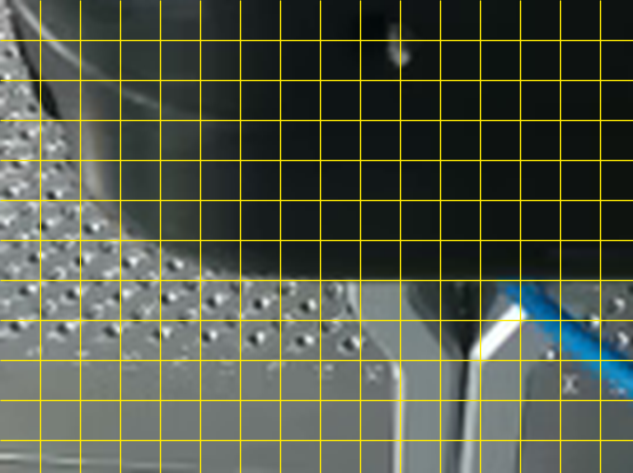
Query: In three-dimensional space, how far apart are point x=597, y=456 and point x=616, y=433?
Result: 1.5 centimeters.
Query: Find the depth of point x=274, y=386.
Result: 57.0 centimeters.
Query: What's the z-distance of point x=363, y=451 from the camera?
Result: 54.5 centimeters.
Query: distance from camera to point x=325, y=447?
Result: 54.8 centimeters.
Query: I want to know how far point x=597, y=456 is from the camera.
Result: 54.4 centimeters.
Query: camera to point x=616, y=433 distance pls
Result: 55.3 centimeters.
